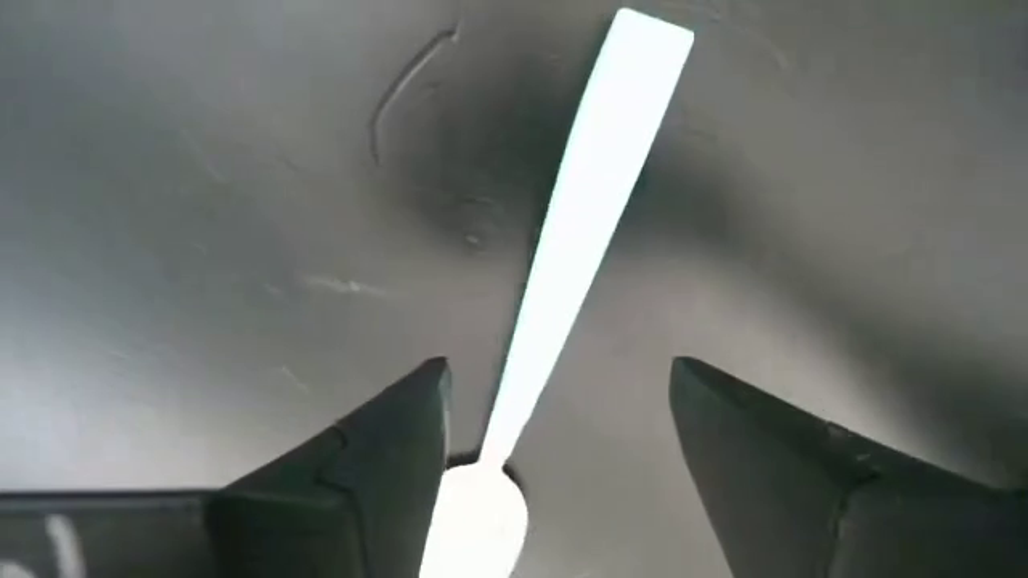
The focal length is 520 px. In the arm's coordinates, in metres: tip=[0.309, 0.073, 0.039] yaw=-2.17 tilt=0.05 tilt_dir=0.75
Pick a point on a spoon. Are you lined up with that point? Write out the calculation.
Spoon: pixel (479, 514)
Spot straight below the gripper: (561, 311)
Error right in the image ~ -0.026 m
Error up in the image ~ -0.075 m
Image right, in the arm's axes = (cos(yaw), sin(yaw)) = (cos(-2.17), sin(-2.17)) = (-0.564, -0.826)
Image up, in the arm's axes = (-sin(yaw), cos(yaw)) = (0.826, -0.564)
Move = error right * image right + error up * image up = -0.026 * (-0.564, -0.826) + (-0.075) * (0.826, -0.564) = (-0.047, 0.064) m
New position = tip + move = (0.309, 0.073) + (-0.047, 0.064) = (0.262, 0.137) m
Length of the move = sqrt((-0.047)**2 + 0.064**2) = 0.079 m
Lined up (within 0.02 m)? 0.079 >= 0.02, so no
